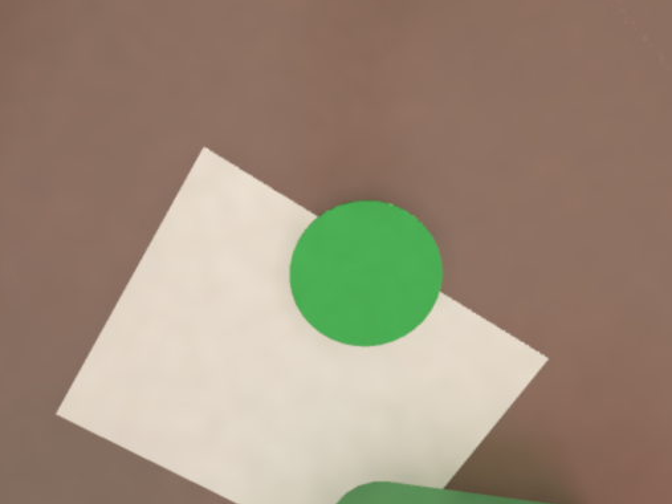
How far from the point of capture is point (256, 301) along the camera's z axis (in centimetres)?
32.3

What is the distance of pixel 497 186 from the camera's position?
304 mm

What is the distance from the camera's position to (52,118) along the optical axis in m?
0.295

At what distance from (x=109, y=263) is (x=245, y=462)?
0.161 m

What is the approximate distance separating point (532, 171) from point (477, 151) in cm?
3.5

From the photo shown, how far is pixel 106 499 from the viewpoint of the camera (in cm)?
36.7

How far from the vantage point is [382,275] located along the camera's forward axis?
31.3 centimetres

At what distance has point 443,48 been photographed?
0.283m

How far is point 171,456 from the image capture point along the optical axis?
35.4 cm

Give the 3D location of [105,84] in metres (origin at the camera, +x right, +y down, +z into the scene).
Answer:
(-0.127, -0.093, 0.289)

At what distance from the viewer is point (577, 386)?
341 millimetres

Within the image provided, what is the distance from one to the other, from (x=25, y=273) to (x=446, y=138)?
10.45 inches

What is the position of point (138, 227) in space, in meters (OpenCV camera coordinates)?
(-0.117, -0.015, 0.312)
